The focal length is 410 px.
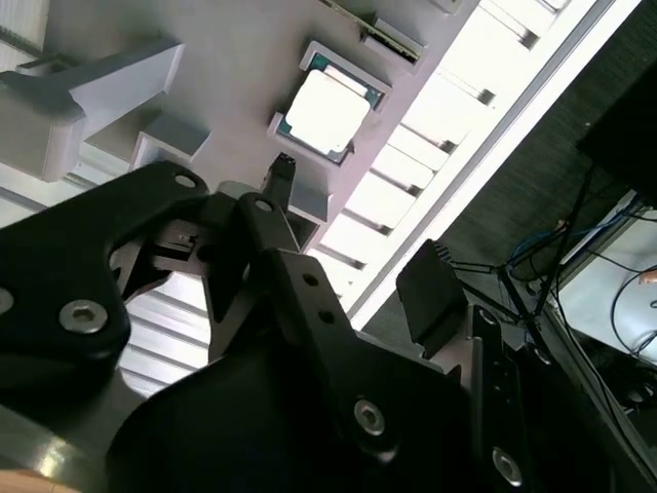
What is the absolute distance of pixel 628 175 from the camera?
3.213ft

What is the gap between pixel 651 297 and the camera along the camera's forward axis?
1.254m

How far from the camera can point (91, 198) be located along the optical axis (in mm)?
84

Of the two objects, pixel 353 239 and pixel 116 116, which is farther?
pixel 353 239

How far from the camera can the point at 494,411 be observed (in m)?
0.078

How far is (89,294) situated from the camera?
65 mm

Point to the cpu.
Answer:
(325, 111)

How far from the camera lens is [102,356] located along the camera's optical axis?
5.9 centimetres

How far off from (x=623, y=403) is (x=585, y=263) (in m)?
0.866

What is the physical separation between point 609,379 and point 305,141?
1.850m

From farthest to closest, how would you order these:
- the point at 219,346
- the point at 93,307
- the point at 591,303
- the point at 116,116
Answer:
the point at 591,303, the point at 116,116, the point at 219,346, the point at 93,307

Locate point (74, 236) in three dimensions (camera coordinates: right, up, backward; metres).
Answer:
(-0.046, 0.001, -0.073)

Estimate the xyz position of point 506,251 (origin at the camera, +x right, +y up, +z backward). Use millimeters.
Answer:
(598, -22, -1349)

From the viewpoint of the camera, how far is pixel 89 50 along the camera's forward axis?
0.251 metres

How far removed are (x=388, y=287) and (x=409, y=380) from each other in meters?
0.277

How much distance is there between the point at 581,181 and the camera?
1.196 m

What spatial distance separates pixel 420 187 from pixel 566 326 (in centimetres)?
98.1

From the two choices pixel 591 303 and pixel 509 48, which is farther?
pixel 591 303
